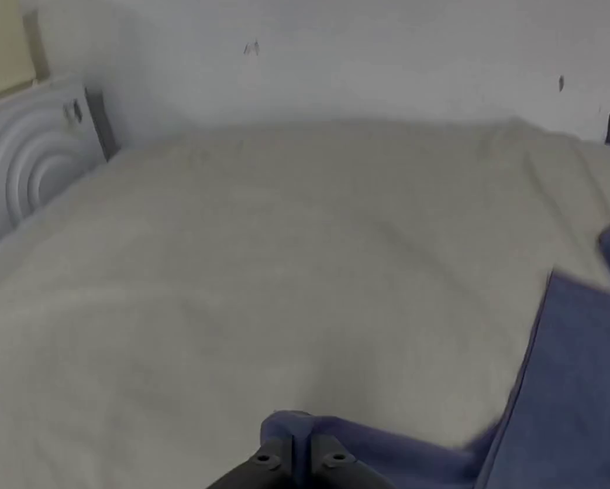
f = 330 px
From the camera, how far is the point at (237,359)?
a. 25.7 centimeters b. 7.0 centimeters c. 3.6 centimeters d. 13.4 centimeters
a. 25.7 centimeters
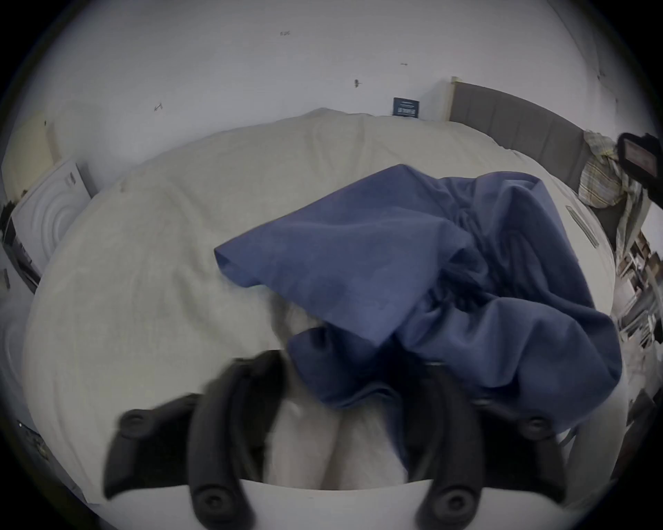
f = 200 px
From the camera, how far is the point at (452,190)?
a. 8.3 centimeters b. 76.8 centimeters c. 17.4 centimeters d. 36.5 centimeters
c. 17.4 centimeters
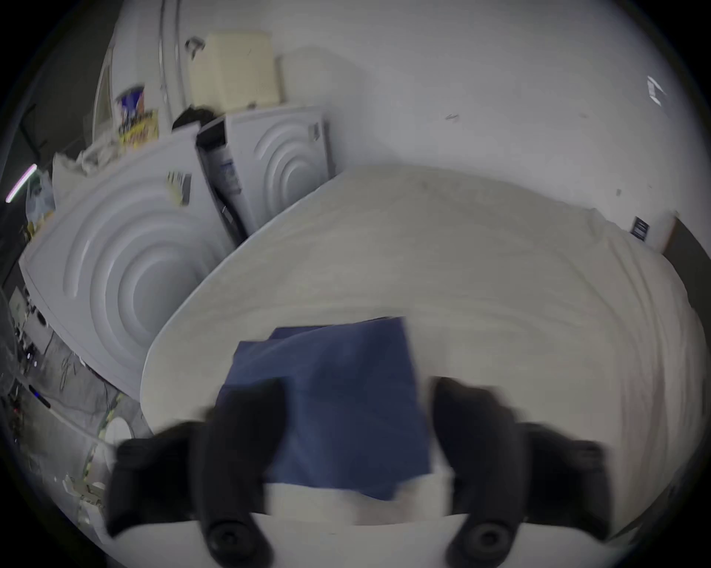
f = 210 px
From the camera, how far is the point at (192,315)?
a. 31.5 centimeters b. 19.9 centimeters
a. 31.5 centimeters
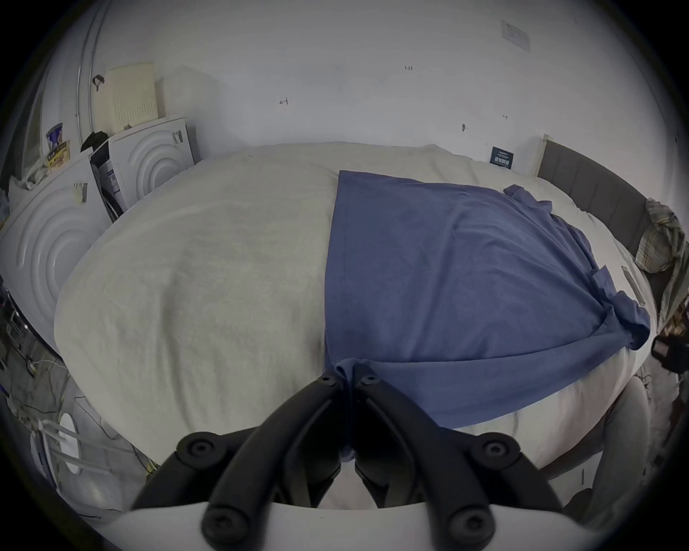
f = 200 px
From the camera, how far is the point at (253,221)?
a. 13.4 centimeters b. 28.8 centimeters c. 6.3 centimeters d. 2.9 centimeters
b. 28.8 centimeters
